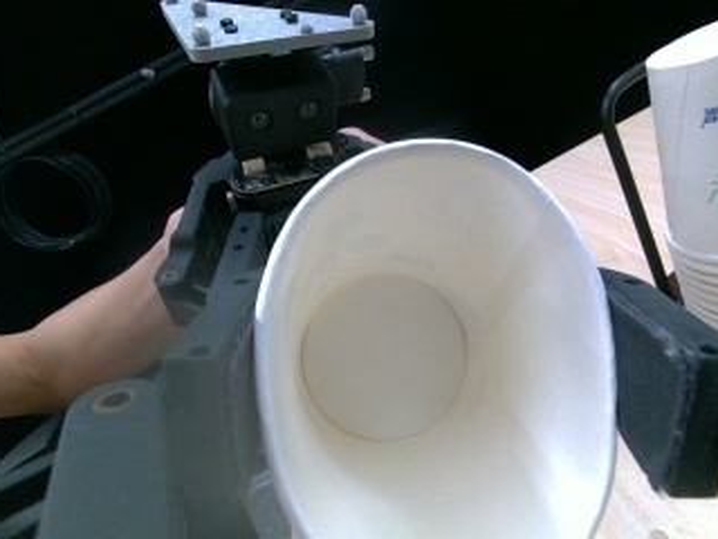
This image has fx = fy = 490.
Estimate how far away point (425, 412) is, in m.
0.145
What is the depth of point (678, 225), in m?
0.209
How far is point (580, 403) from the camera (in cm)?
8.9
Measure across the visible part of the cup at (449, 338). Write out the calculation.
True span ≈ 6.1 cm
Endpoints: (256, 341), (608, 336)
Apparent span = √((608 - 256)² + (341 - 336)²) = 352 px
